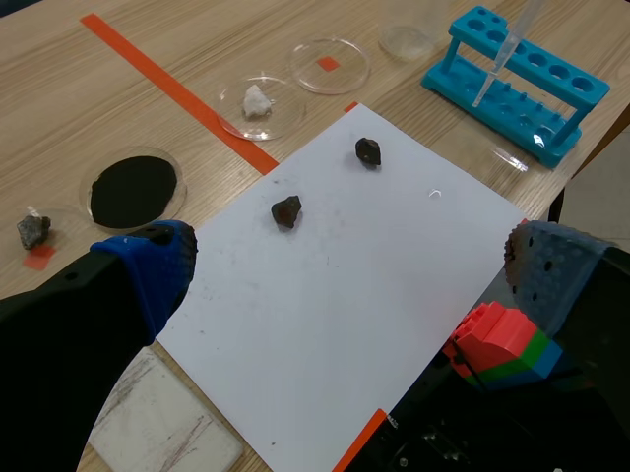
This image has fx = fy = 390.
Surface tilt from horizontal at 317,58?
0 deg
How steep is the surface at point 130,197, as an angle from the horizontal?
1 deg
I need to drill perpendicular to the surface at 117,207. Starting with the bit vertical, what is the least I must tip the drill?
1 deg
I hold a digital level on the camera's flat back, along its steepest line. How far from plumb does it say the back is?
61 deg
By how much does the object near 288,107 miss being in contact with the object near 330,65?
1.1 centimetres
